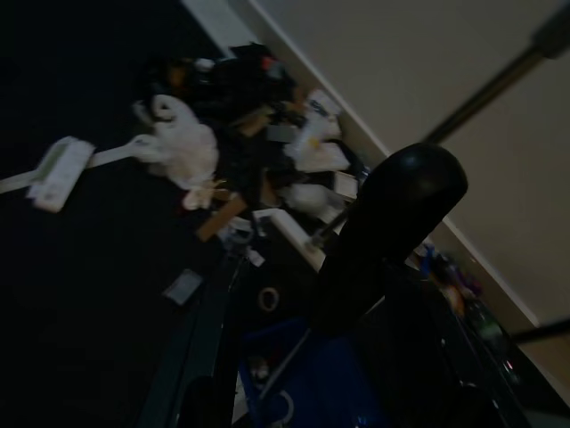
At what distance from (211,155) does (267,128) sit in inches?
7.37

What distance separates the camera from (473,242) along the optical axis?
2.518 feet

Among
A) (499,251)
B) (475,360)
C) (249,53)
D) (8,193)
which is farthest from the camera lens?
(249,53)

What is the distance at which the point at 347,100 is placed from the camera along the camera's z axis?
876mm

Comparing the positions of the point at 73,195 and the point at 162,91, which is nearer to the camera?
the point at 73,195

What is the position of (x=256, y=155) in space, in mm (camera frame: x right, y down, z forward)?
(-71, -121, 777)

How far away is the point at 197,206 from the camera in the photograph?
0.680 meters

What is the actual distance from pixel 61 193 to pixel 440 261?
737 millimetres

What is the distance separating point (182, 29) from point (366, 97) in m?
0.522

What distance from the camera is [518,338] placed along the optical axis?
0.754 meters

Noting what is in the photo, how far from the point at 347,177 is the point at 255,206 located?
0.769 feet

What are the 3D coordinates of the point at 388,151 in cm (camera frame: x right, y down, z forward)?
(23.0, -14.1, 84.2)

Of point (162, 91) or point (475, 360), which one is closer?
point (475, 360)

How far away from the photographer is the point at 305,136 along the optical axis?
78.9 cm

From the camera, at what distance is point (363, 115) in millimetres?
859

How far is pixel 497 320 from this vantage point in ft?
2.541

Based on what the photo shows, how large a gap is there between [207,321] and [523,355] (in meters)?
0.873

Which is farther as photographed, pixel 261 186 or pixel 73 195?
pixel 261 186

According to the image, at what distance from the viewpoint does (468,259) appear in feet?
2.534

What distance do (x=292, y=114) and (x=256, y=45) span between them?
0.284m

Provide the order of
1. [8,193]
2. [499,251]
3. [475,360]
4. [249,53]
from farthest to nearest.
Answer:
[249,53]
[499,251]
[8,193]
[475,360]

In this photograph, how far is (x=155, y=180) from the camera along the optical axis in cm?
69.2

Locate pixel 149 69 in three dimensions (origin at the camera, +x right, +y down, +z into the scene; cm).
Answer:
(-29.8, -29.9, 76.1)
